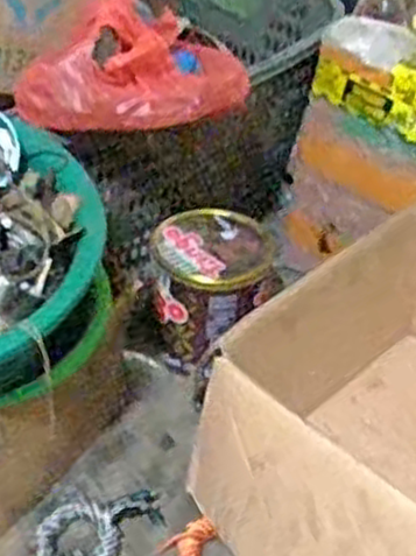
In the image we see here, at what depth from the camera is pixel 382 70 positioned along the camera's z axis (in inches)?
42.23

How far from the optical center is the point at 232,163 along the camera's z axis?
1.155 m

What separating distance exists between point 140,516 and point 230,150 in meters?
0.492

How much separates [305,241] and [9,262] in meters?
0.561

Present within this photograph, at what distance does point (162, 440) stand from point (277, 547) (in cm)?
27.1

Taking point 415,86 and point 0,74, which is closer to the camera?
point 0,74

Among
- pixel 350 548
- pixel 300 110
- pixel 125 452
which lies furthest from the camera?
pixel 300 110

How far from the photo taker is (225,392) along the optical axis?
815mm

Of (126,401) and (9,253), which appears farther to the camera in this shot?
(126,401)

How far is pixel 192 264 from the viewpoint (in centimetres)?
102.7

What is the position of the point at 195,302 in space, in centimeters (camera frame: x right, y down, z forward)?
(-1.5, 2.9, 101.5)

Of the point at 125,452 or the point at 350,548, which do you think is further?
the point at 125,452

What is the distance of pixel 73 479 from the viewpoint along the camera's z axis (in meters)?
0.938

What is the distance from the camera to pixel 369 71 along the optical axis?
3.522 ft

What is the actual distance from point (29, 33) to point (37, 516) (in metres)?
0.499

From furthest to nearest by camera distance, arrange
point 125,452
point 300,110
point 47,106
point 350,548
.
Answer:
point 300,110
point 125,452
point 47,106
point 350,548

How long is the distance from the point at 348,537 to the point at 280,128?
59.9cm

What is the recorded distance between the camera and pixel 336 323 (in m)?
1.083

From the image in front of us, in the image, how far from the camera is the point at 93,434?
0.995m

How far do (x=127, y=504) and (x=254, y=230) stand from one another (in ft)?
1.271

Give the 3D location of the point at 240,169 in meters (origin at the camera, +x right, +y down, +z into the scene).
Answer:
(0.042, -0.140, 1.160)

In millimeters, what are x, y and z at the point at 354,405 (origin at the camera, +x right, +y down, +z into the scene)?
(175, 151, 1039)

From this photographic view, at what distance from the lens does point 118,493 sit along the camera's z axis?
0.932 m
